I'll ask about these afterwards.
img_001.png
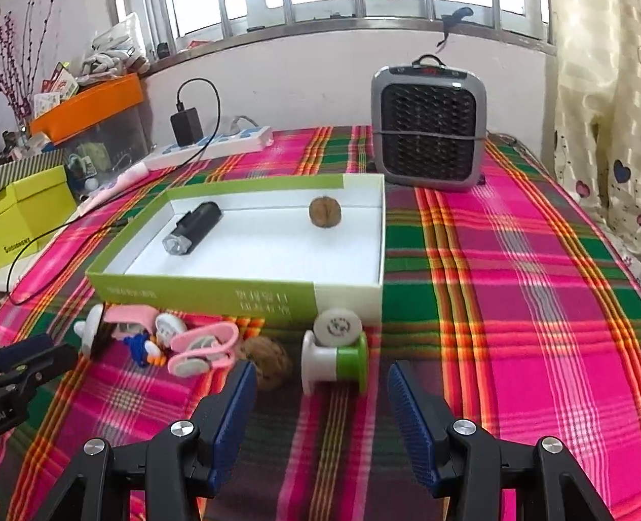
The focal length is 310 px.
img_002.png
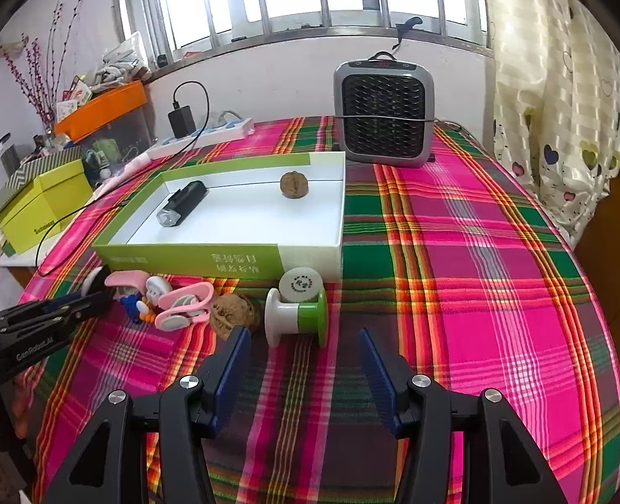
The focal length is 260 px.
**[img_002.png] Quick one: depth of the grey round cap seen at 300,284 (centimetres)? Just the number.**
15.1

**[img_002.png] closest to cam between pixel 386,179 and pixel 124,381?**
pixel 124,381

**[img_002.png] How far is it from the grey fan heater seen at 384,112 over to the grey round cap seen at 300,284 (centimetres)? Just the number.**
21.5

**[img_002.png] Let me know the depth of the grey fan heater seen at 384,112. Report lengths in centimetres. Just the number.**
24.3

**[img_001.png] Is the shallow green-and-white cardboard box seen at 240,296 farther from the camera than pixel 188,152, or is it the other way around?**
pixel 188,152

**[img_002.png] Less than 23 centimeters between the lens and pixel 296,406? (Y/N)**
Y

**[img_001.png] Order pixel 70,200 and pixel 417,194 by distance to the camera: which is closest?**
pixel 417,194

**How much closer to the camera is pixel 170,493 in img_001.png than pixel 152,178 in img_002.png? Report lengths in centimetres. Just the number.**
33.6

